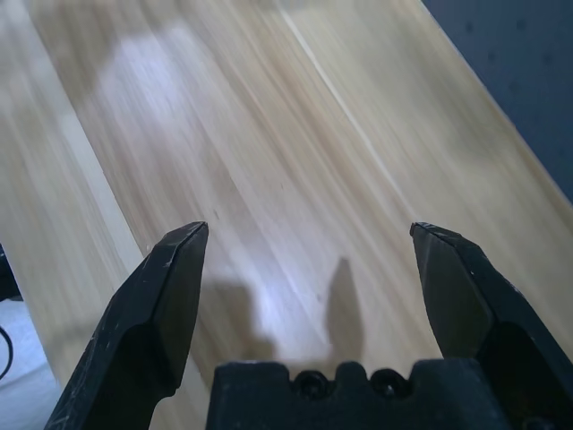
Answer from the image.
1. Distance from camera to the spot at pixel 37,129: does it exceed 30 cm?
Nope.
2. Depth check: is the spot at pixel 126,141 in front of the spot at pixel 44,348 from the camera's point of view?
Nope.
3. How far into the scene is the spot at pixel 553,35, counting from the camera, in cm?
18.7 cm.
4. camera to the spot at pixel 444,198 distance pls
I need it in cm.
20.0 cm.
5. I'm wondering how far the spot at pixel 44,348 is from the spot at pixel 37,129. I need it in cm.
10.7 cm.
6. Who's farther from the camera here, the spot at pixel 34,280 or the spot at pixel 100,18?
The spot at pixel 100,18.
7. How long would a straight line from the spot at pixel 444,198 to the spot at pixel 34,280 be, in cm?
21.0 cm.
